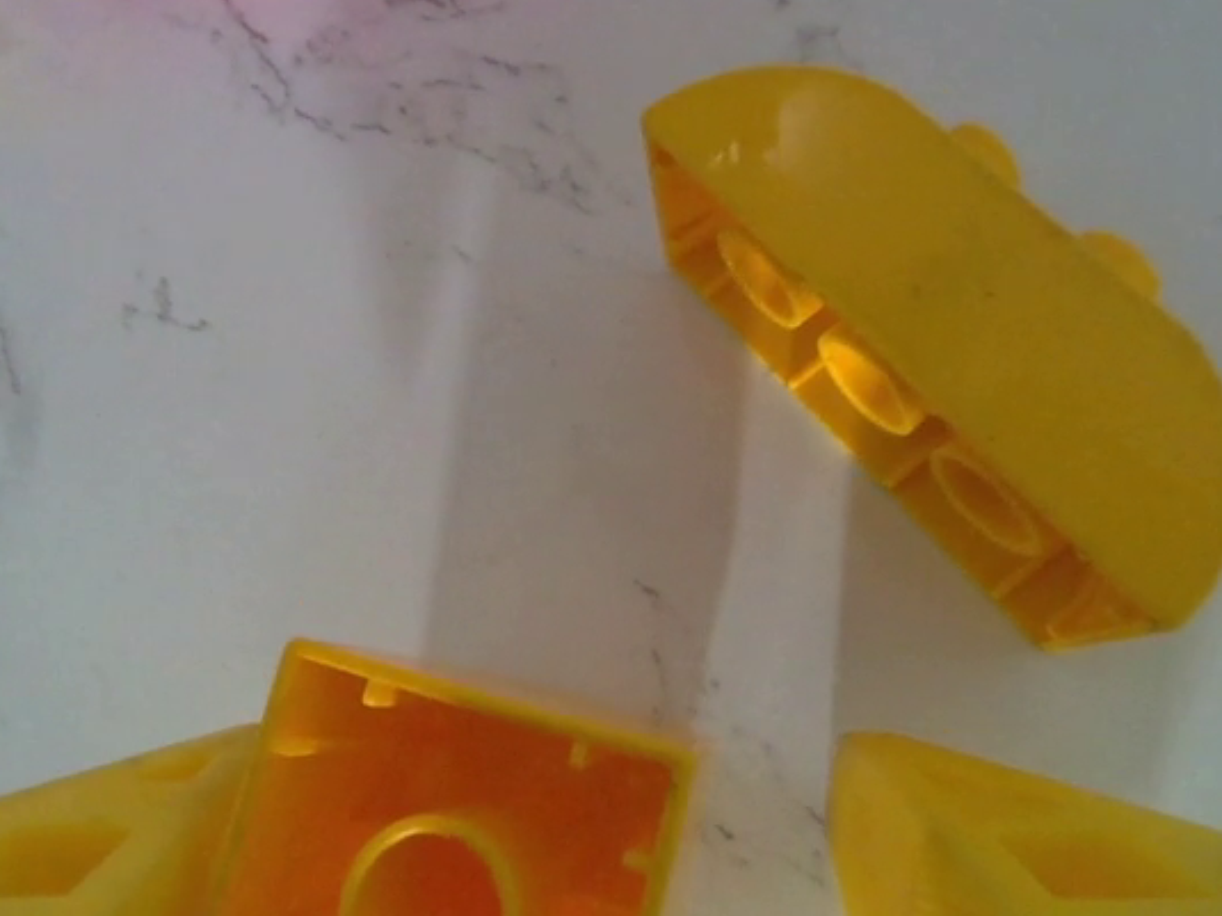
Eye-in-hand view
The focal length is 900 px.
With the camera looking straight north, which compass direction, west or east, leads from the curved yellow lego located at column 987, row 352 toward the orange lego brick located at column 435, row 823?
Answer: west
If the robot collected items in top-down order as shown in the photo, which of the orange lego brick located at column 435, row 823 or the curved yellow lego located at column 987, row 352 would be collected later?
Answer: the orange lego brick
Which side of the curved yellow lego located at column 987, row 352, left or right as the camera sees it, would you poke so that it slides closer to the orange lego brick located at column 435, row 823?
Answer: right
